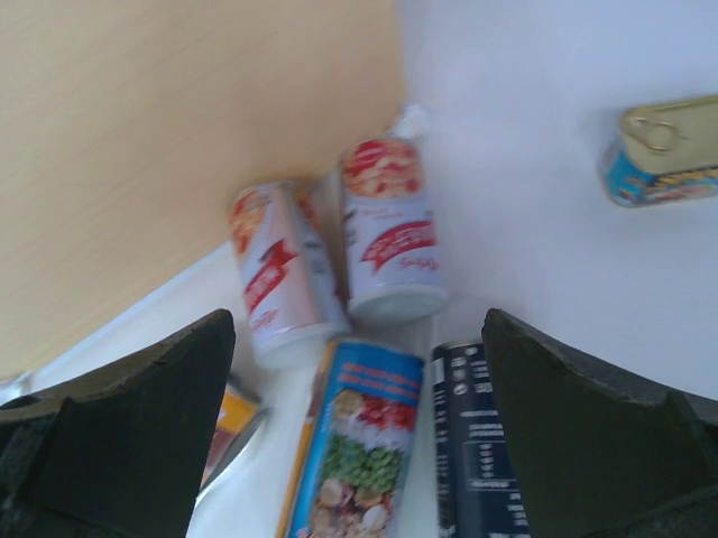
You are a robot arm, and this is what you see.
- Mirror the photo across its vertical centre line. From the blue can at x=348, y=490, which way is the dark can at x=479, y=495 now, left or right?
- Left.
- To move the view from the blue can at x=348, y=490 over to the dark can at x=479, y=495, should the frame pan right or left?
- Right.
